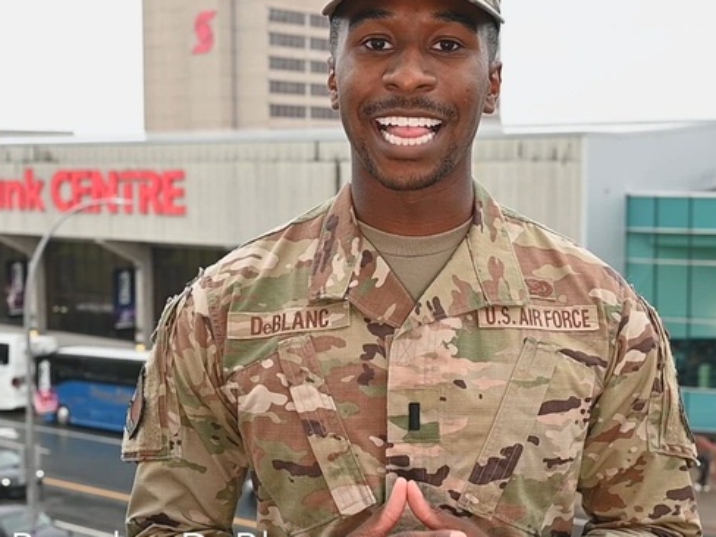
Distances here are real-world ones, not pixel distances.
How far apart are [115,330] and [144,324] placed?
1831 millimetres

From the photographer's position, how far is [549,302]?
10.5ft

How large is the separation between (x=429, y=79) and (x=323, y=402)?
2.87 feet

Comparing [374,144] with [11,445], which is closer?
[374,144]

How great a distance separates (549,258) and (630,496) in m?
0.69

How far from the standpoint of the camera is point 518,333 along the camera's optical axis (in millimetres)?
3140

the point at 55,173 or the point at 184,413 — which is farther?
the point at 55,173

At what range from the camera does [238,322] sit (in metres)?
3.17

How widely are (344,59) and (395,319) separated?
69 centimetres

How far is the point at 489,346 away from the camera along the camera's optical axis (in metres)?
3.12

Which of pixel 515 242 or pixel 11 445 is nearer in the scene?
pixel 515 242

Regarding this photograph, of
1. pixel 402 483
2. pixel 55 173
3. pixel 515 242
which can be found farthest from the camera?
pixel 55 173

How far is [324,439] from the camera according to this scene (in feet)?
10.1

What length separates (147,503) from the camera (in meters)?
3.15

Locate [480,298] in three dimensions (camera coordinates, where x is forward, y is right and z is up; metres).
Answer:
(3.14, 0.33, -0.08)

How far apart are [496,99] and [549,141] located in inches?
1042

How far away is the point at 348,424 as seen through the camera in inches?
121

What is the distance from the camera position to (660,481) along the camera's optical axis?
3.19 metres

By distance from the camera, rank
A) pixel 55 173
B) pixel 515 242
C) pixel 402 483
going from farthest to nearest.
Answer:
pixel 55 173, pixel 515 242, pixel 402 483

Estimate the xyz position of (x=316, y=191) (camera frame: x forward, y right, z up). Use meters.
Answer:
(33.00, -1.15, 2.14)

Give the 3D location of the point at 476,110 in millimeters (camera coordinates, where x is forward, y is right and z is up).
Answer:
(3096, 310, 413)

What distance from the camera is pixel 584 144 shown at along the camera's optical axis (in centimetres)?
2894

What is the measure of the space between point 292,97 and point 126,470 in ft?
91.8
